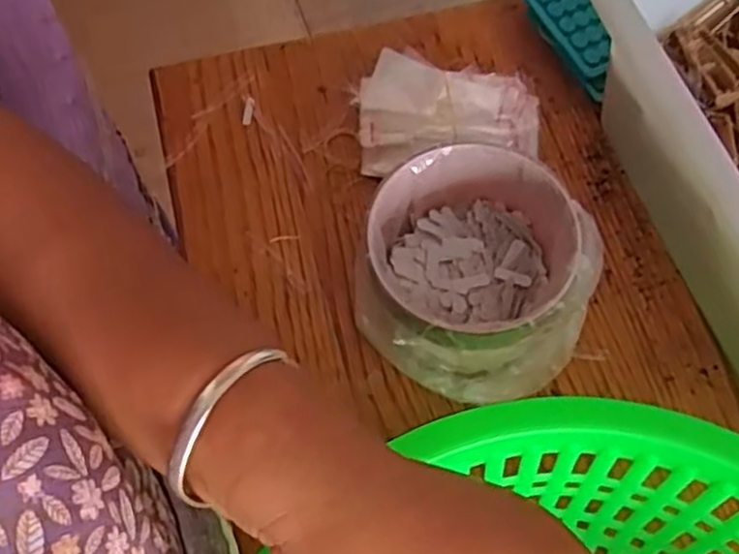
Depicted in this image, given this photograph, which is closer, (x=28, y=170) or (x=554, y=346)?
(x=28, y=170)

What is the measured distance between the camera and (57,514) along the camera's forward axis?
0.202 metres

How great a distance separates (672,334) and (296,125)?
28.3 cm

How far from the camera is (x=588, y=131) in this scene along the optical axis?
52.7 centimetres

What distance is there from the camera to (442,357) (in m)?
0.435

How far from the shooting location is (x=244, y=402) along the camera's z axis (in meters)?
0.221

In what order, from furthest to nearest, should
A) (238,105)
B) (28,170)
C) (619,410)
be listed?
(238,105), (619,410), (28,170)

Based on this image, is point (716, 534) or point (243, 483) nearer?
point (243, 483)

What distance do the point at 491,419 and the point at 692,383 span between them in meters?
0.183

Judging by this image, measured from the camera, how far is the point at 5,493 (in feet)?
0.631

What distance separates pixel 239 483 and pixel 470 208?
296mm

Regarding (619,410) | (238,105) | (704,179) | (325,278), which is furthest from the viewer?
(238,105)

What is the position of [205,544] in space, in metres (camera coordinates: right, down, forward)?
(-0.080, 0.131, 0.373)

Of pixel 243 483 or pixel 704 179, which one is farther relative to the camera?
pixel 704 179

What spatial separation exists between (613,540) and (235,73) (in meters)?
0.390

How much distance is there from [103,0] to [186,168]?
880mm

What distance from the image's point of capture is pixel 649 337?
0.468m

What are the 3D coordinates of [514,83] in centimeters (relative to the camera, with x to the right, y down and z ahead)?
(9.7, -12.9, 50.8)

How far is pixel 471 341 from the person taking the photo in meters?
0.390

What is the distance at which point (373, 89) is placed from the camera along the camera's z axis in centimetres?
50.6

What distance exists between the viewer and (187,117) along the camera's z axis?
535 mm

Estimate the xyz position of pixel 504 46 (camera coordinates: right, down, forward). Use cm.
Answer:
(9.7, -16.7, 55.1)

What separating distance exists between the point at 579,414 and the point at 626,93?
222mm
